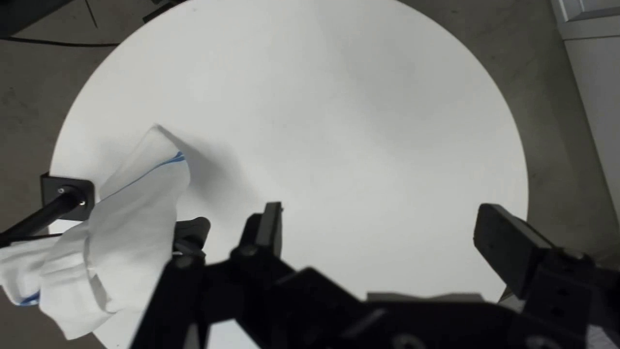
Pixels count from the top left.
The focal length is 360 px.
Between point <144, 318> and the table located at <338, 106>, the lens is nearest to point <144, 318>.
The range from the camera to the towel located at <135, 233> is 41 centimeters.
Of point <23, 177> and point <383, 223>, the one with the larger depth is point <23, 177>.
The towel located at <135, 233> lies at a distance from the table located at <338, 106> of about 37 centimeters.
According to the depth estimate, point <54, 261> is 39 centimeters from the camera.
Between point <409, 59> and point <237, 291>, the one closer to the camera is point <237, 291>.
